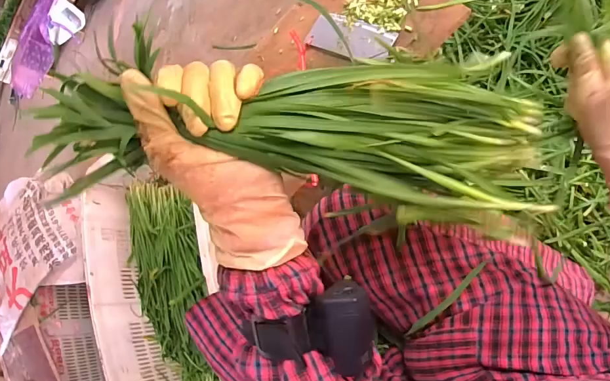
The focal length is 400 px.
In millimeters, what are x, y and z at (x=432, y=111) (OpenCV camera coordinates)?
(90, -57, 277)

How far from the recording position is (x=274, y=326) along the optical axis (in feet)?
0.928

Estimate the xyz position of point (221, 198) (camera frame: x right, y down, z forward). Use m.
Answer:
(-0.056, 0.006, 0.266)

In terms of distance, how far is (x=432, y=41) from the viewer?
591mm

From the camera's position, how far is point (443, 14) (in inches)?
23.25

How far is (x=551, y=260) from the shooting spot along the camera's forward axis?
1.951 feet

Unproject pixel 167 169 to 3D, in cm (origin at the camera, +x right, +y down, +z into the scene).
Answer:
(-9.3, -1.3, 25.6)

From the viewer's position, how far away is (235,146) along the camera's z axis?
0.264m

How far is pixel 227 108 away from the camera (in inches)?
10.11

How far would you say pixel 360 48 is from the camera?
0.659m

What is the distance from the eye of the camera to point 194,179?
0.260m

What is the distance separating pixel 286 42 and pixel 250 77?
525 millimetres

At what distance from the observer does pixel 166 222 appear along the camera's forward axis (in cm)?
82.2
